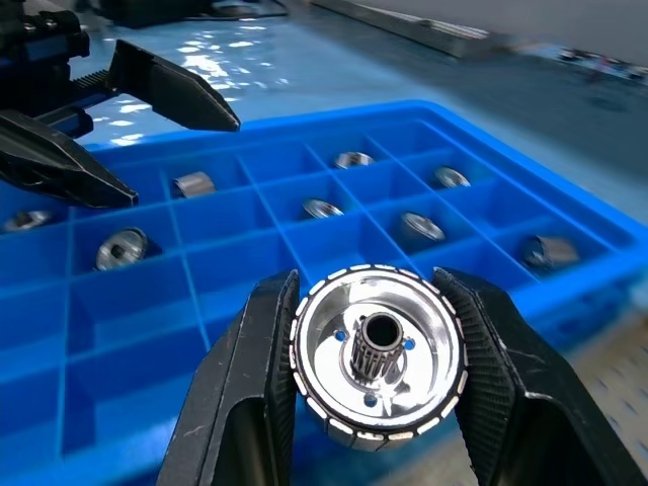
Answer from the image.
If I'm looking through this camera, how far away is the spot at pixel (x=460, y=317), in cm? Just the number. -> 8.4
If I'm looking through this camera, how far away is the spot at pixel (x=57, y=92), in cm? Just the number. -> 17.3
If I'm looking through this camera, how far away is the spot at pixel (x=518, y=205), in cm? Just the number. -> 24.4
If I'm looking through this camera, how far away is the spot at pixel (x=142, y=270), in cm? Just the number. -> 19.2
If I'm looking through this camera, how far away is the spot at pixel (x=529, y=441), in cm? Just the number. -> 6.3
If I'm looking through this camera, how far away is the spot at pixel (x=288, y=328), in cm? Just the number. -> 8.1
